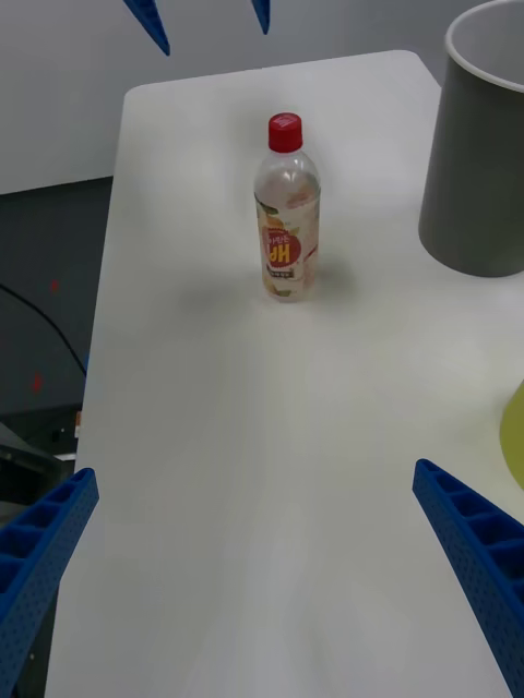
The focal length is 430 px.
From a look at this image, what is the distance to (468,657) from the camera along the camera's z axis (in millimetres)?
323

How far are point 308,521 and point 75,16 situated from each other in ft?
5.869

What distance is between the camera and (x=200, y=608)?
0.341m

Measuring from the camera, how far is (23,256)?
5.610 feet

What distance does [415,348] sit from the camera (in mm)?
472

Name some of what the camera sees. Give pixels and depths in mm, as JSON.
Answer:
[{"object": "bottle", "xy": [286, 224], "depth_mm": 412}, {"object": "gray bin", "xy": [480, 143], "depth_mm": 415}]

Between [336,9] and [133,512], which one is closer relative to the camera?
[133,512]

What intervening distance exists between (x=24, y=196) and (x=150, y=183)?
5.301 feet

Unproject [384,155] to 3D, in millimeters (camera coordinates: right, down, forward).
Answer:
(198, -307, 662)

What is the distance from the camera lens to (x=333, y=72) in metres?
0.808

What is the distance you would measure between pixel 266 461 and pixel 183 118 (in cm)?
62.7

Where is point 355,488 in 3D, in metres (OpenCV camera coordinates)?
(0.089, 0.124, 0.390)

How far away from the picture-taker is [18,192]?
193.6 cm

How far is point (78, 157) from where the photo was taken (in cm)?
184.3

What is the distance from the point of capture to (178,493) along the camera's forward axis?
0.389 meters

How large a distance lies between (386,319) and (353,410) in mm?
127

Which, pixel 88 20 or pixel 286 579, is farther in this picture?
pixel 88 20

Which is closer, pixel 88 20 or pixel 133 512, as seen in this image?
pixel 133 512
